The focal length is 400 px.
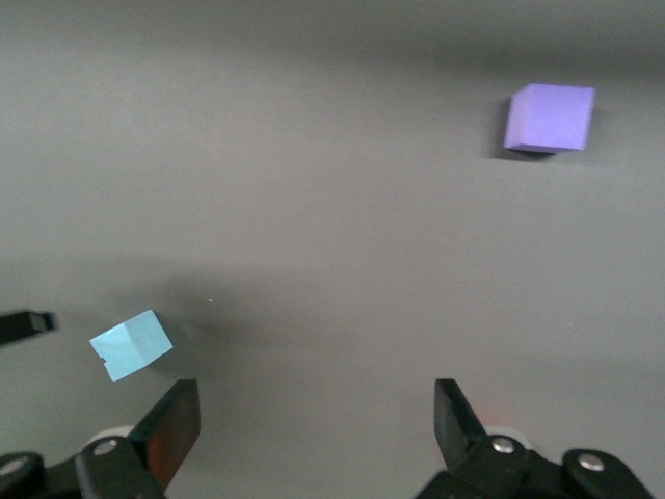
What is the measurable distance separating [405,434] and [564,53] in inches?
19.88

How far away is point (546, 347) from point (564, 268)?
102mm

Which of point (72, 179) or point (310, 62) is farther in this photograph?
point (72, 179)

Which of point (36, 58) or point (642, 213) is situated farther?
point (36, 58)

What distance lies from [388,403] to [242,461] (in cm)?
23.3

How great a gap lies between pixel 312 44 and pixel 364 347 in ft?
1.25

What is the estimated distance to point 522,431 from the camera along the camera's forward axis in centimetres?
52.3

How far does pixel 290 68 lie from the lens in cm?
48.1

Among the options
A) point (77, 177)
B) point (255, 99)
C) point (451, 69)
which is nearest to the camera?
point (451, 69)

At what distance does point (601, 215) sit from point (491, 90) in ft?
0.64

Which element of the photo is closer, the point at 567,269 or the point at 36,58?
the point at 567,269

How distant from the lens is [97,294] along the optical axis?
0.56m

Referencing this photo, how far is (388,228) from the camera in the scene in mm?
499

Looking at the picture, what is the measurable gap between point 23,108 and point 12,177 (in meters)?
0.09

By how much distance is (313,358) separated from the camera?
54.0cm

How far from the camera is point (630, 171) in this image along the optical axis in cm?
45.6

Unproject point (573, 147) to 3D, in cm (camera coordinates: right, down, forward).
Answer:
(24.3, -10.6, 40.7)

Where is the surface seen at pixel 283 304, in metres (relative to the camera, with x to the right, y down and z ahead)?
(-0.069, 0.070, 0.532)

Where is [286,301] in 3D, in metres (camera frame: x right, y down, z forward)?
(-0.065, 0.067, 0.532)

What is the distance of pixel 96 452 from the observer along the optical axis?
0.10 meters

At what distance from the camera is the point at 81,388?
1.946 ft

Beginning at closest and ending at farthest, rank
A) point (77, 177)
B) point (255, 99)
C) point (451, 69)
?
point (451, 69) → point (255, 99) → point (77, 177)

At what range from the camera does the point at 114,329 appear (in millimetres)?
515
